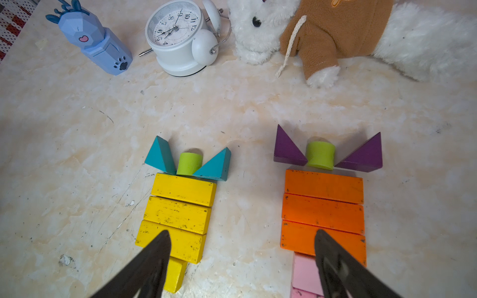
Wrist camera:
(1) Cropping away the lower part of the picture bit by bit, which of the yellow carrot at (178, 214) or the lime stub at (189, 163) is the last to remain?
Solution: The lime stub.
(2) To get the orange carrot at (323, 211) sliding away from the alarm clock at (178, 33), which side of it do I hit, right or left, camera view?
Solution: Left.
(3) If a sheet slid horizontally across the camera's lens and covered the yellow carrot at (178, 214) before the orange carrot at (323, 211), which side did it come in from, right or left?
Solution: Left.
